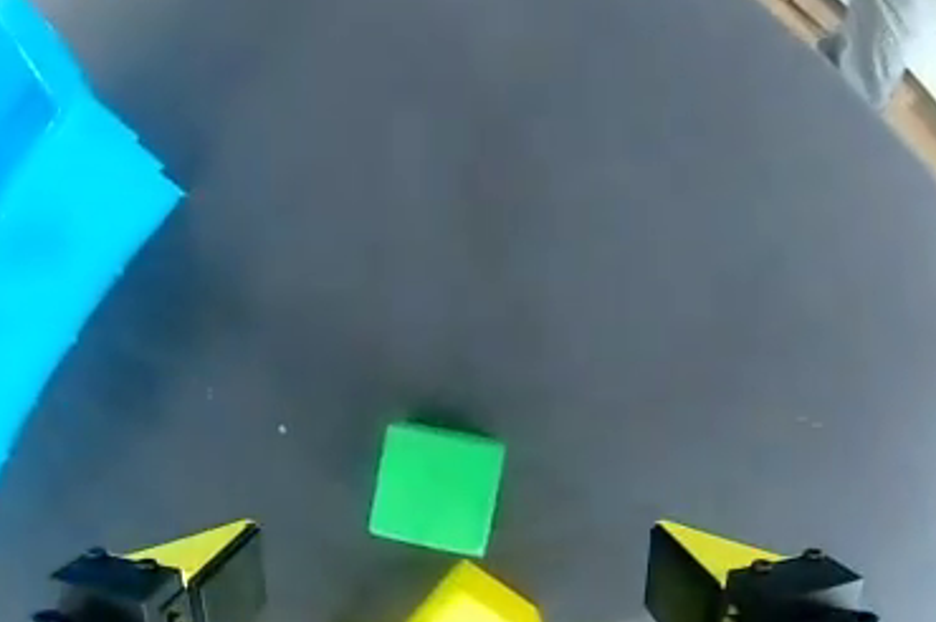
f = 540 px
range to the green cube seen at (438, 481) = 12.9 cm
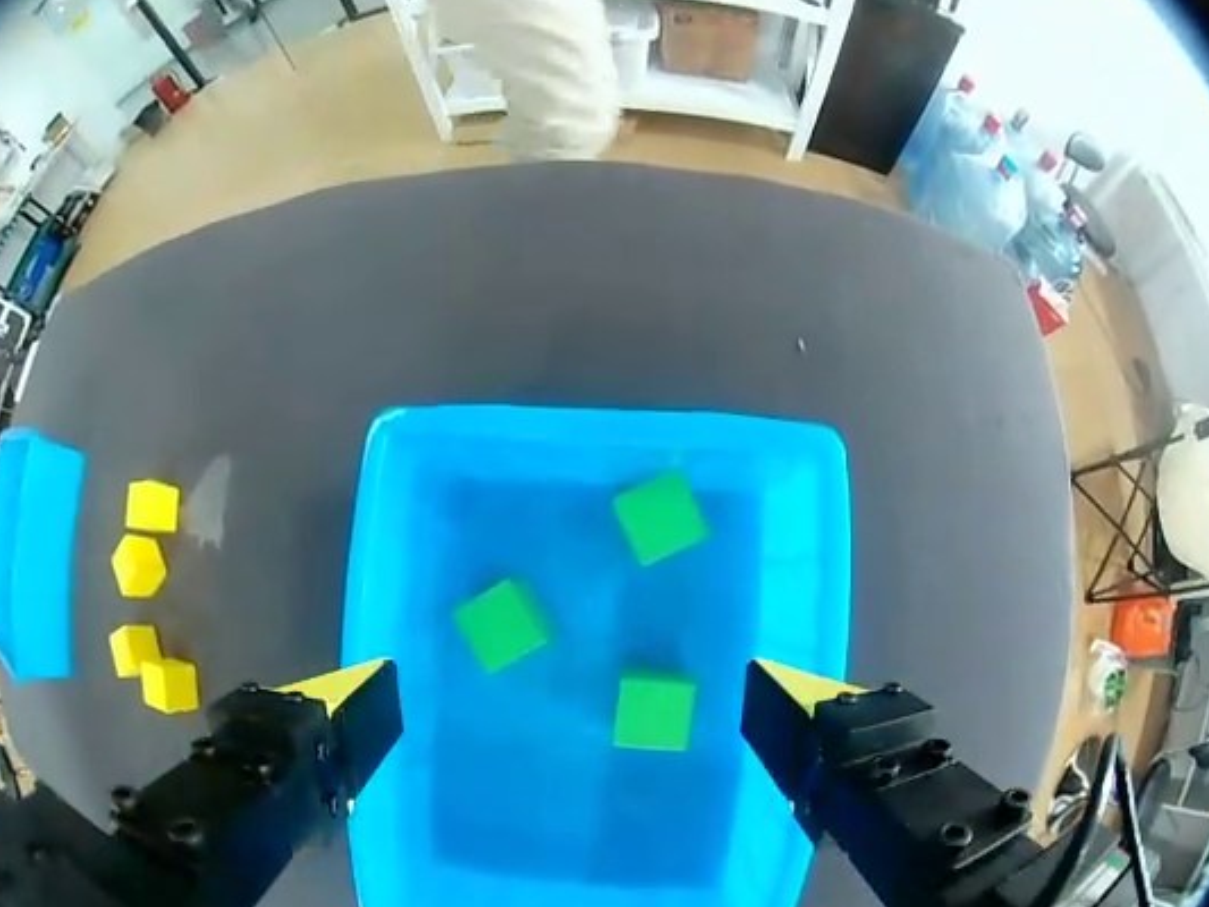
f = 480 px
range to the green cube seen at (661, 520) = 18.2 cm
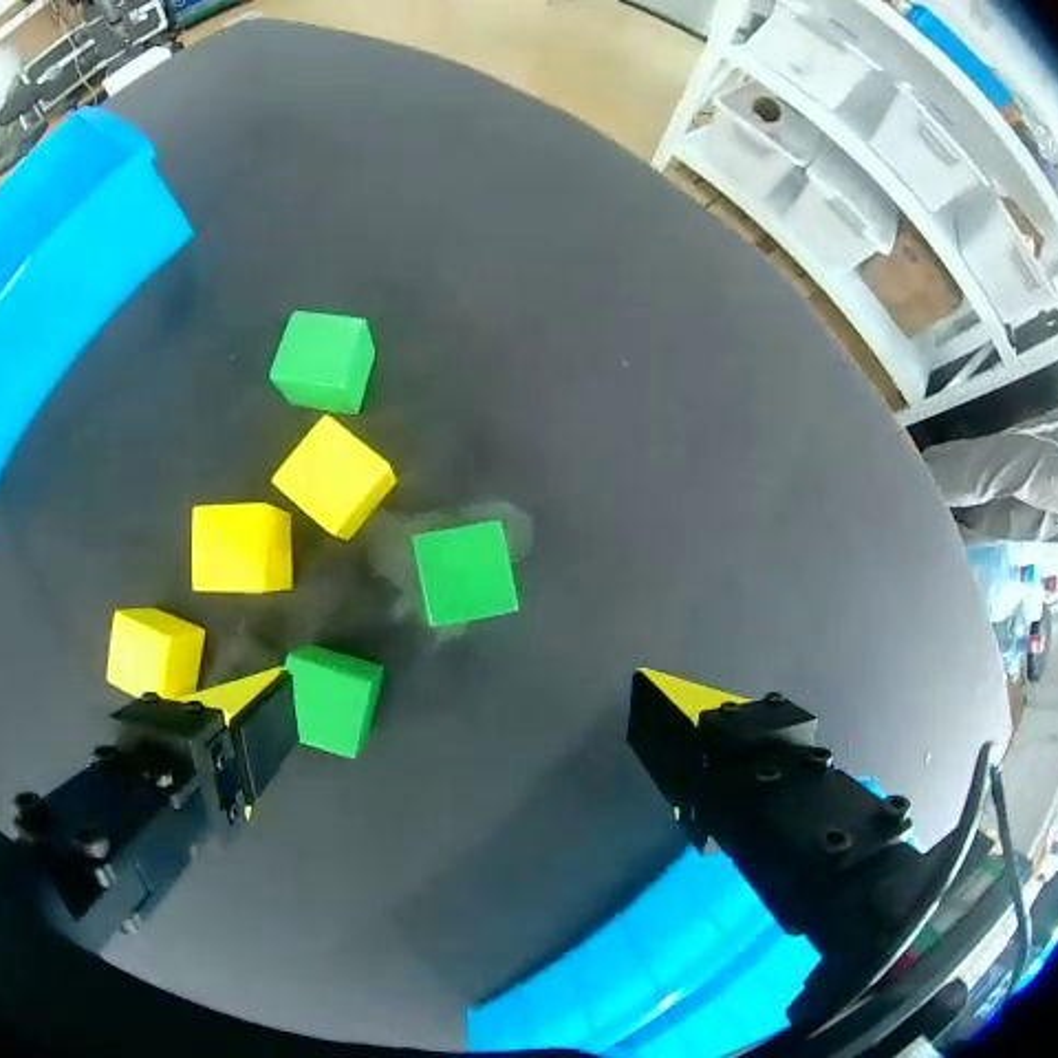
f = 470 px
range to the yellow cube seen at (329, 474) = 14.5 cm
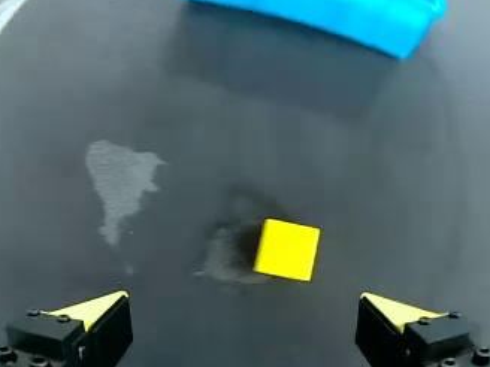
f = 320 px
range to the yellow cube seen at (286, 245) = 16.9 cm
